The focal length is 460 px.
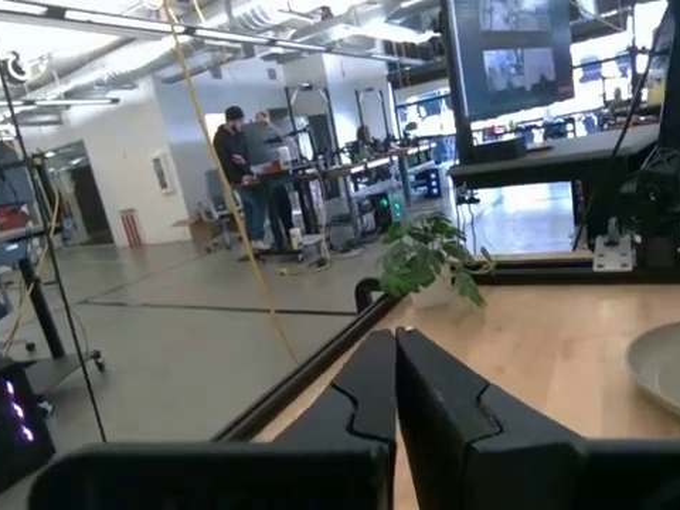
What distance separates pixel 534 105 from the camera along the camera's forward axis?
3.965ft

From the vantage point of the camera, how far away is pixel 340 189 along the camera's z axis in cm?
390.4

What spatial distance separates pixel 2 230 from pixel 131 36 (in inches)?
114.47

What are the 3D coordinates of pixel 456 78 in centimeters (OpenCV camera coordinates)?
(27.0, -40.8, 105.7)

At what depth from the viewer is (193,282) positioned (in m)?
3.979

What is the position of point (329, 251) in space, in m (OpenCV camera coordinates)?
(-0.091, -0.029, 3.986)

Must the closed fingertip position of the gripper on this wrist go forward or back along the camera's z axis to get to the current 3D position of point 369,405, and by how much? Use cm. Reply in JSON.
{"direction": "back", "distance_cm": 4.2}

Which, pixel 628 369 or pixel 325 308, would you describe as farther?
pixel 325 308

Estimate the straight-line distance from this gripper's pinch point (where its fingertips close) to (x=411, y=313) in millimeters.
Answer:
549

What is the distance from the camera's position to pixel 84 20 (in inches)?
160.05

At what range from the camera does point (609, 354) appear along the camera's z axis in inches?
17.72

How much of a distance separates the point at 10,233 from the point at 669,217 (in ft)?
8.827

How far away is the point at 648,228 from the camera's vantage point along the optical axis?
60.2cm

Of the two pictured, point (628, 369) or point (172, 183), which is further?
point (172, 183)

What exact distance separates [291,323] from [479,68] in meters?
1.903

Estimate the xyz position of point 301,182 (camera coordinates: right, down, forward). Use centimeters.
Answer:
(-32.9, -61.6, 390.1)

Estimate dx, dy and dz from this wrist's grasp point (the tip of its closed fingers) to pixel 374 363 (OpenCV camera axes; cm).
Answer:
(-0.5, 0.0, -2.5)

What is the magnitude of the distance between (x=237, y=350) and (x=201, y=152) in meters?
3.269

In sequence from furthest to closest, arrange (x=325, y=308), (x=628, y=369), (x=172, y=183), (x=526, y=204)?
(x=172, y=183), (x=526, y=204), (x=325, y=308), (x=628, y=369)

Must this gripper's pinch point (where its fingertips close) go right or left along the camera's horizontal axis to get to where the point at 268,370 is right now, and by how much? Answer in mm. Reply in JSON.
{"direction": "left", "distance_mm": 352}

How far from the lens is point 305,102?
469.9cm

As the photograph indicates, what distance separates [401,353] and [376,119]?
4.930 metres

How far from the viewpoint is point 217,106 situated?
4.803m

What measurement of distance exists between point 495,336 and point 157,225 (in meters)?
5.188

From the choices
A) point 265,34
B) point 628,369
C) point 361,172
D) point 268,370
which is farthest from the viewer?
point 265,34

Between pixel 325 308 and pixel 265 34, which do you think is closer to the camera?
pixel 325 308

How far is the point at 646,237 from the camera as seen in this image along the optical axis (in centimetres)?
60.7
